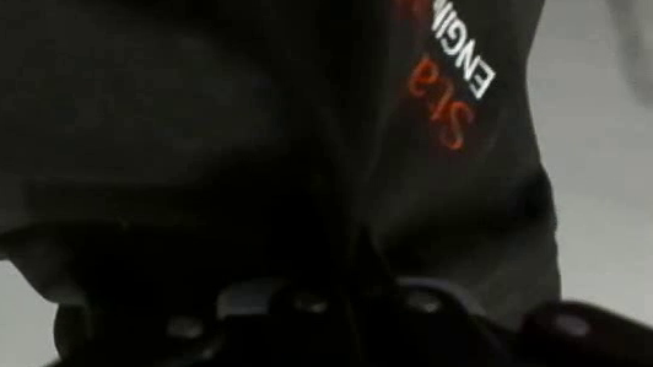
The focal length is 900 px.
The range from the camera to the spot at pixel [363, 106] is 5.6 inches.
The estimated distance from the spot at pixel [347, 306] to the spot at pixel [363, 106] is 1.2 inches.
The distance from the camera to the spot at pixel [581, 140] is 43.0 inches.
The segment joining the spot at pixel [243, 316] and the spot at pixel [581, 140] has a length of 39.6 inches.
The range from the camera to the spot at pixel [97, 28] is 5.5 inches.
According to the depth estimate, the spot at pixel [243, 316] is 5.2 inches from the camera.
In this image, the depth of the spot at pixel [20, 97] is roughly 5.6 inches.
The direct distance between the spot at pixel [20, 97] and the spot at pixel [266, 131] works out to 1.6 inches.
